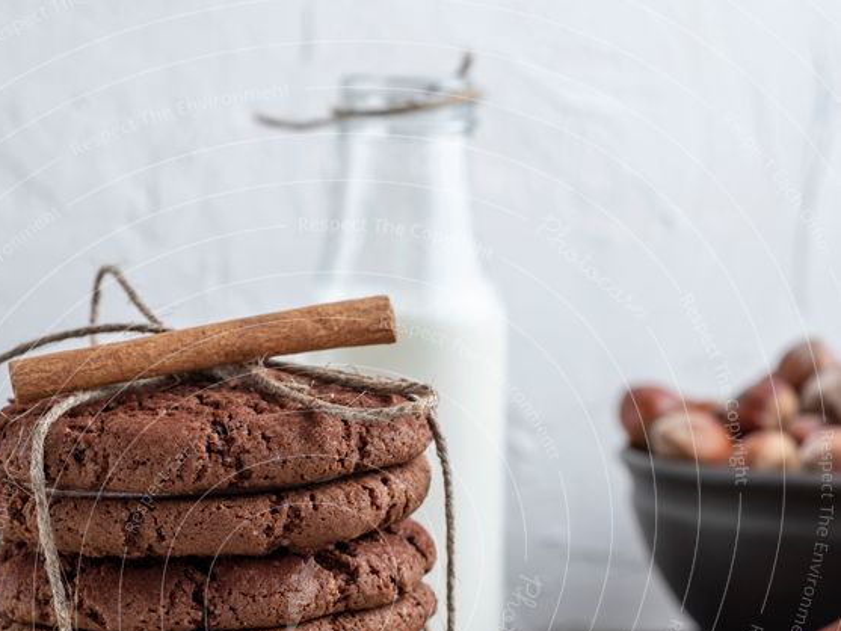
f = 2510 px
Which is further off, the cinnamon stick seen at [206, 346] or the hazelnut seen at [689, 437]? -> hazelnut
distance camera point [529, 76]
Give it in centimetres. Digits only. -> 76.7
Report the depth value at point [198, 427]. Give it in centimetres. Digits only. -> 44.8
For the log: distance between the cinnamon stick seen at [206, 346] and the hazelnut seen at [689, 437]? Give it in centimetres. Digits only. -> 24.1
At what distance from the camera does point [580, 92] appear? Give it in centimetres. Digits only. -> 77.3
